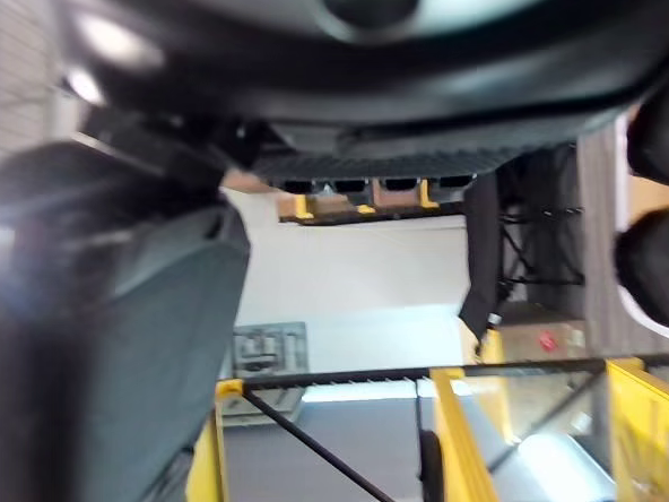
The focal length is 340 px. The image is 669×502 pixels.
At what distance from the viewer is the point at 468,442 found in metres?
0.616

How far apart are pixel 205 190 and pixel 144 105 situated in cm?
1.5

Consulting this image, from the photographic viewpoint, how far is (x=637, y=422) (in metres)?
0.836

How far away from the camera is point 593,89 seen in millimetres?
51

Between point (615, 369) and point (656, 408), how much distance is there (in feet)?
0.506

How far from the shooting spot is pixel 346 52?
0.153ft

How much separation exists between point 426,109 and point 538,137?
22mm

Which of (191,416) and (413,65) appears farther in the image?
(191,416)

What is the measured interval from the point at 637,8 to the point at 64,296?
0.085 metres

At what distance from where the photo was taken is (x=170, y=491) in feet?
0.259

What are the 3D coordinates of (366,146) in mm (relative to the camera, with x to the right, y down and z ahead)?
(6, -18, 61)

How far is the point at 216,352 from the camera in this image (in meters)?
0.077

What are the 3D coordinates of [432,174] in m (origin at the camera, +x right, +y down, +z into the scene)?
(0.021, -0.016, 0.074)

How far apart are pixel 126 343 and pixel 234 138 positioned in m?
0.038

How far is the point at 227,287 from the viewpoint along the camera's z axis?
73mm

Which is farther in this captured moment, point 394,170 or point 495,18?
point 394,170

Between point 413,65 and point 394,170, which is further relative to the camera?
point 394,170

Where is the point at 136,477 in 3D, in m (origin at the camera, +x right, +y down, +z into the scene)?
(-0.040, 0.045, 0.068)

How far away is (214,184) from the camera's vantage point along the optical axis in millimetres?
63

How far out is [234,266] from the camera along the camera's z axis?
7.2 cm

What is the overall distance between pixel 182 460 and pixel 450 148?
0.090 meters
